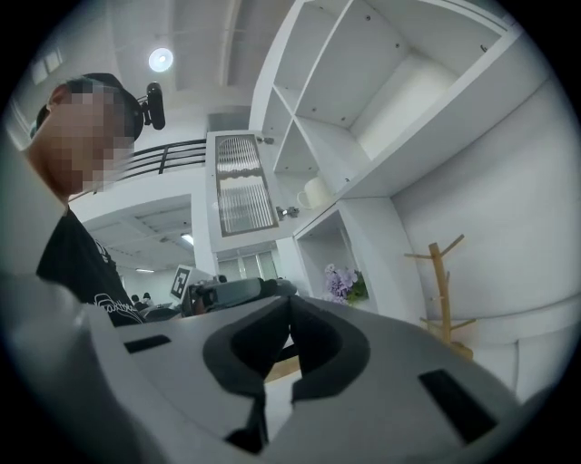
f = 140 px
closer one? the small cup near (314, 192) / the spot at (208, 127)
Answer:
That's the small cup near (314, 192).
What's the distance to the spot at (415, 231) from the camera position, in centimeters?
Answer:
Roughly 31.0 cm from the viewpoint.
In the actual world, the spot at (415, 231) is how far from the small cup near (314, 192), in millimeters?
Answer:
313 mm
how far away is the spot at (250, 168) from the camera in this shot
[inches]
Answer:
22.6 in or so.
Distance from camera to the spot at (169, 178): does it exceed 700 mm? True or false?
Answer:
true
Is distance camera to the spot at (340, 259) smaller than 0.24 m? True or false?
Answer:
false
